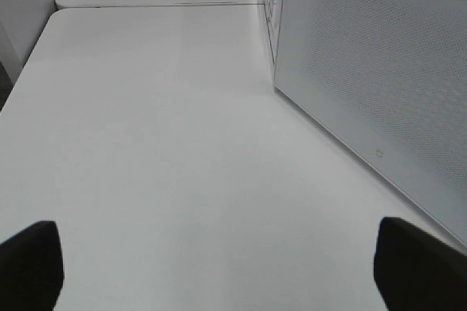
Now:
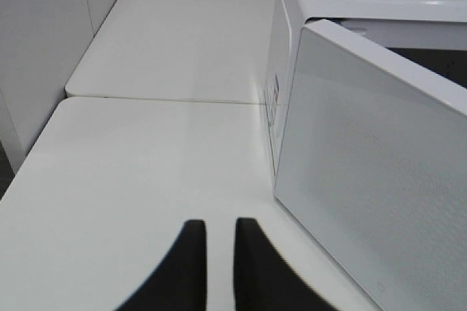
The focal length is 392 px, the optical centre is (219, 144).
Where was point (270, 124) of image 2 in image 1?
[268, 19]
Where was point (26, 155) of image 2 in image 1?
[23, 65]
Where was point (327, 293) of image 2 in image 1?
[327, 169]
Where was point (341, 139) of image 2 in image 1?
[339, 6]
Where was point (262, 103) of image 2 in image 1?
[260, 3]
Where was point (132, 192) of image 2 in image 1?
[133, 93]
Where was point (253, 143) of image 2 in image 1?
[251, 41]
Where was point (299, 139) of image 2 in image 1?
[296, 18]
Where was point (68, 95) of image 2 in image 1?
[59, 7]
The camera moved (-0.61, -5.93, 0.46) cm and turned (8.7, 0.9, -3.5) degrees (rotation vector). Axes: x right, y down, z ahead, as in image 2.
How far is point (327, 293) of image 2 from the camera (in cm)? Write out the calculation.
Same point in image 1: (327, 169)
Lens distortion: small
Without the rotation = (327, 169) rotated by (-8.7, -0.9, 3.5) degrees = (319, 236)
Disparity in y = 236 − 293 = -57 px
Pixels from centre = 236 − 144 = 92 px
Depth = (focal length × move down − pixels from centre × move ahead) / disparity = (392 × (-5.93) − 92 × 0.46) / (-57) = (-2324.56 − 42.32) / (-57) = -2366.88 / (-57) = 41.5 cm
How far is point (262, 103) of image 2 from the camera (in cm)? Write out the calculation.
Same point in image 1: (260, 3)
Lens distortion: small
Without the rotation = (260, 3) rotated by (-8.7, -0.9, 3.5) degrees = (259, 70)
Disparity in y = 70 − 103 = -33 px
Pixels from centre = 70 − 144 = -74 px
Depth = (focal length × move down − pixels from centre × move ahead) / disparity = (392 × (-5.93) − (-74) × 0.46) / (-33) = (-2324.56 − (-34.04)) / (-33) = -2290.52 / (-33) = 69.4 cm
